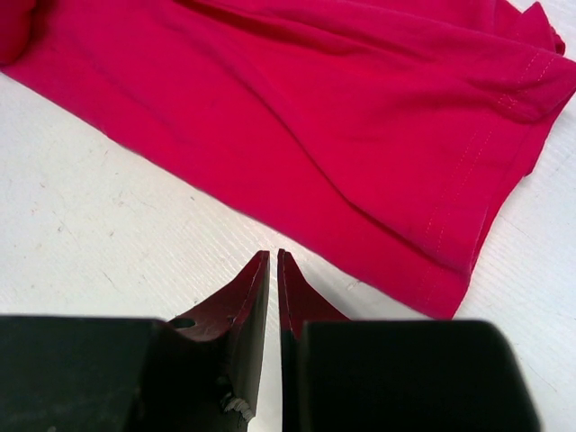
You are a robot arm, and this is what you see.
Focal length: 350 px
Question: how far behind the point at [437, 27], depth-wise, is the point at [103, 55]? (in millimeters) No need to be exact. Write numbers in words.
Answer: Sixty-eight millimetres

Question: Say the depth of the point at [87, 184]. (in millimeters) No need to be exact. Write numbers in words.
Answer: Two hundred sixty-three millimetres

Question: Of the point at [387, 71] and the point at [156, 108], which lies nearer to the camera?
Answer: The point at [387, 71]

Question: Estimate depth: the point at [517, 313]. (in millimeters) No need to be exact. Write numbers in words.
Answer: One hundred eighty-six millimetres

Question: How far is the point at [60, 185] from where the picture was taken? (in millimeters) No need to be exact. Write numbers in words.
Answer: Two hundred sixty-nine millimetres

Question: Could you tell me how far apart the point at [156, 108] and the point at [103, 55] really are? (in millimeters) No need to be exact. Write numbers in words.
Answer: Sixty-five millimetres

